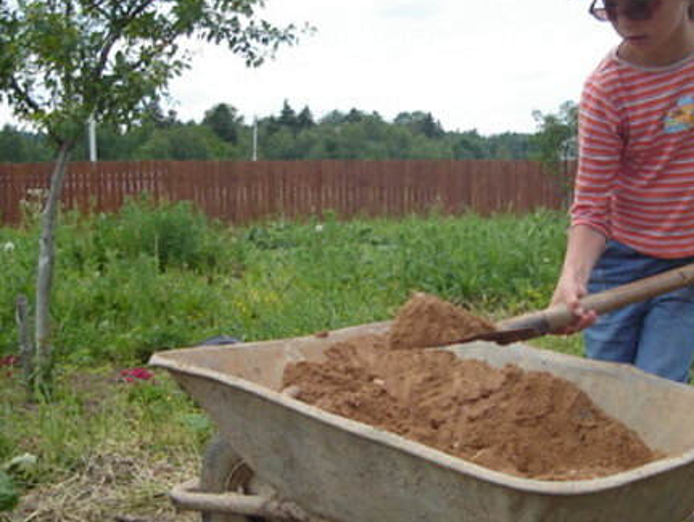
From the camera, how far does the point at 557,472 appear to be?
8.72 ft

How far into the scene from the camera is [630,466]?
275 cm

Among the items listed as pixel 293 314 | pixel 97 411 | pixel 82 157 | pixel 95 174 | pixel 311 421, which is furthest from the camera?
pixel 82 157

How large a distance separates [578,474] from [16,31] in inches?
166

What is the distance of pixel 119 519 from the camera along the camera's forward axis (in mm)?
4128

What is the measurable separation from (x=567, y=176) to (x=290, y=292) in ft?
30.7

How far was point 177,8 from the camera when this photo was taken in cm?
571

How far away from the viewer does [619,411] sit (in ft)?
9.81

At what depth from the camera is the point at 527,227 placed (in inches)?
409

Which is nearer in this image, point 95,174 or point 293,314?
point 293,314

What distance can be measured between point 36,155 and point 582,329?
32.3 m

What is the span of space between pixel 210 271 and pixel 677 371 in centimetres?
680

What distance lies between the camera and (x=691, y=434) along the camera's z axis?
2767mm

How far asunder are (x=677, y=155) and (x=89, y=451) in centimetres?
284

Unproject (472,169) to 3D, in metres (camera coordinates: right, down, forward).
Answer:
(2.49, -1.80, 22.04)

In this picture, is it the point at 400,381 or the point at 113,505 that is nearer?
the point at 400,381

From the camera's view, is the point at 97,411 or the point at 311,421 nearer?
the point at 311,421

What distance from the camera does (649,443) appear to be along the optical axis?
2.89 metres

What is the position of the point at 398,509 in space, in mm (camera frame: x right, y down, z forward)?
(116, 561, 2481)

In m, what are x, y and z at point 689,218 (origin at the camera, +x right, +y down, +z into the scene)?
(0.96, -0.12, 3.06)

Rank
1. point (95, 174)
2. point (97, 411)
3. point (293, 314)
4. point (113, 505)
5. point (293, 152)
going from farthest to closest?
point (293, 152) > point (95, 174) > point (293, 314) > point (97, 411) > point (113, 505)

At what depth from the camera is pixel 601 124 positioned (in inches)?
118

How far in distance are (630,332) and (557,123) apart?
43.4ft
